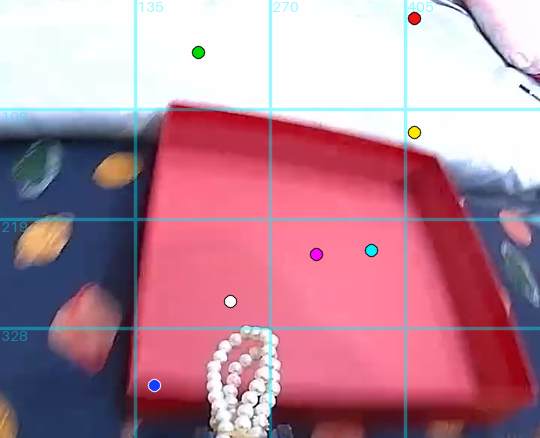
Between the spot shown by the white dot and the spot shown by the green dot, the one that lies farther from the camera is the spot shown by the green dot.
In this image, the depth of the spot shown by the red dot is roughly 85.4 cm.
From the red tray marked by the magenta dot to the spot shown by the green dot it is 25.0 cm.
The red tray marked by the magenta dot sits 34.2 cm from the camera.
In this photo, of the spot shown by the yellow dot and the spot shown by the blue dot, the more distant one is the spot shown by the yellow dot.
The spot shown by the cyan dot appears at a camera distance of 36.3 cm.
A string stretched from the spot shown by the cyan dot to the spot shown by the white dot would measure 13.2 cm.
